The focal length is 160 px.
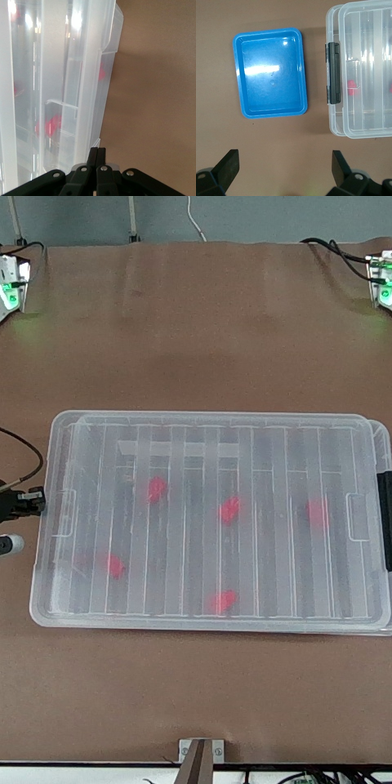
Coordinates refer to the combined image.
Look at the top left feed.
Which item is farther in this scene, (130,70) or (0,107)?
(130,70)

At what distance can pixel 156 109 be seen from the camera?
0.28 m

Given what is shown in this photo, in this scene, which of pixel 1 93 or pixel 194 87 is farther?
pixel 194 87

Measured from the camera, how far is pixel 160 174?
0.31 meters

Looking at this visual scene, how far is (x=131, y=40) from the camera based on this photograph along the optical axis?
268mm

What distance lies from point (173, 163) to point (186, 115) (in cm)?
10.1

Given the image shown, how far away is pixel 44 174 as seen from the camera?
110 millimetres

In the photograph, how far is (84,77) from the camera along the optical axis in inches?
6.74

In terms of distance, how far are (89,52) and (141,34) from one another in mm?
140

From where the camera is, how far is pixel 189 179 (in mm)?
284

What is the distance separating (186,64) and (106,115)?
0.17m

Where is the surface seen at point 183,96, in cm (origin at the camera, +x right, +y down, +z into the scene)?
(14.4, -0.3, 25.5)

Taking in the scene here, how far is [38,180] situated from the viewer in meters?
0.11

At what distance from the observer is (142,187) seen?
0.09m

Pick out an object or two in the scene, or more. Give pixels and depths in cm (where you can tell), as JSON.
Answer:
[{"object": "red block", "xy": [50, 127]}, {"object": "lid", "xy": [93, 82], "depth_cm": 17.4}]

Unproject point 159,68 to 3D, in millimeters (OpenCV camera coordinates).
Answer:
(105, -50, 261)

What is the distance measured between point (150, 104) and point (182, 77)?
0.07 metres

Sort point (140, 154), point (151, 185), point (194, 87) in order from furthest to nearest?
point (140, 154)
point (194, 87)
point (151, 185)
